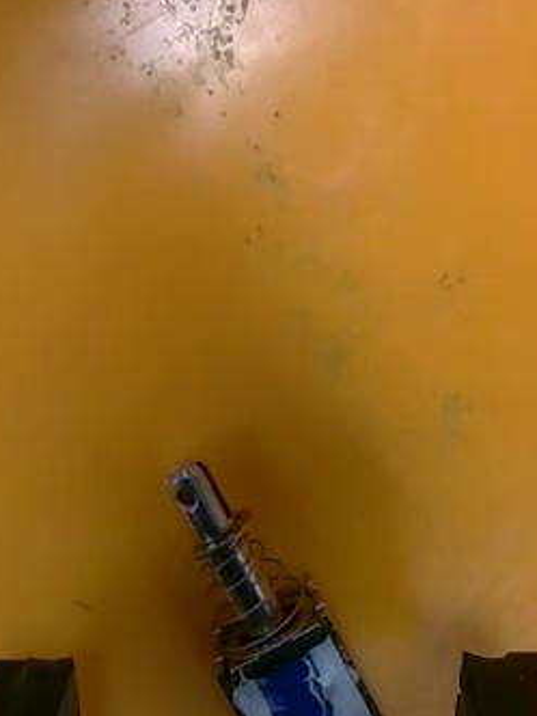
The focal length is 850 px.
How much is the distance from point [70, 594] to point [359, 18]?
A: 0.08 metres
B: 0.34 metres
C: 0.68 metres
D: 0.17 metres
A
Find the distance between point [309, 124] and point [477, 67]. Round it.
0.02 metres
Estimate depth: point [309, 124].
A: 0.16 metres
B: 0.11 metres
B
What's the as-the-crow-flies distance from point [139, 65] to point [315, 113]?
A: 0.05 metres
B: 0.11 metres
C: 0.02 metres
C
What's the z-distance of point [210, 115] from the camera?
A: 0.06 metres
B: 0.10 metres
C: 0.02 metres
D: 0.03 metres
B
